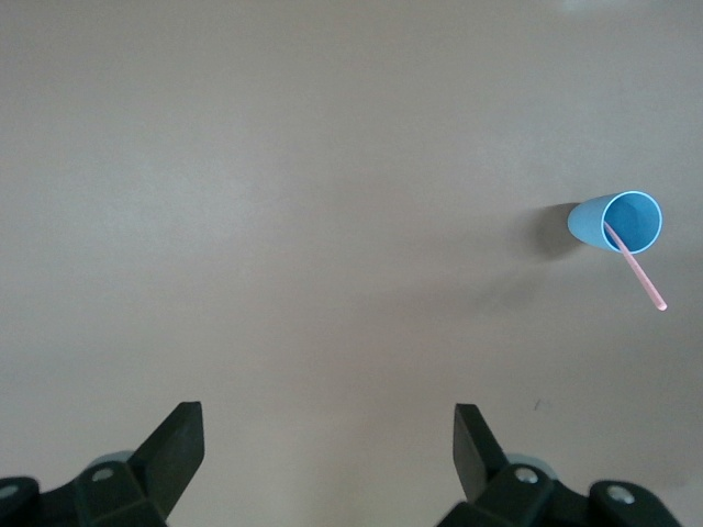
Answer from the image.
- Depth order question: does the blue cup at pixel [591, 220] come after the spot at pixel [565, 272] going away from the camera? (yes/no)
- No
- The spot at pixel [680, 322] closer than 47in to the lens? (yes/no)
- Yes
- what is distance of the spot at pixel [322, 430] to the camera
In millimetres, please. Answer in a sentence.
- Measured from the camera, the spot at pixel [322, 430] is 648mm away.
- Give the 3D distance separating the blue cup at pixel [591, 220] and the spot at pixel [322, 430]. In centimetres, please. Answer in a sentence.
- Taking depth into account, the blue cup at pixel [591, 220] and the spot at pixel [322, 430] are 48.3cm apart.
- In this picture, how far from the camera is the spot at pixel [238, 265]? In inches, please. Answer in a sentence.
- Looking through the camera, the spot at pixel [238, 265] is about 24.2in away.
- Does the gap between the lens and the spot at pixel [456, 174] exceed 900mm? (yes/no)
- No
